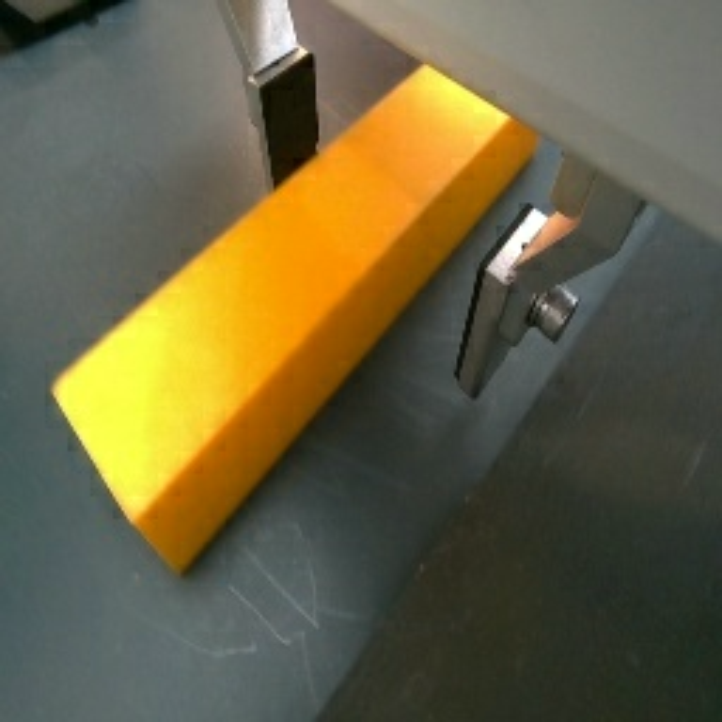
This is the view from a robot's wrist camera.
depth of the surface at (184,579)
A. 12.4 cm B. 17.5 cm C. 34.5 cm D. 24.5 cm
A
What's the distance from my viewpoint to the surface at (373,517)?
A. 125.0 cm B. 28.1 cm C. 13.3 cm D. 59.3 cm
C
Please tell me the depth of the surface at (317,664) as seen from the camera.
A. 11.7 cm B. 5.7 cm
A
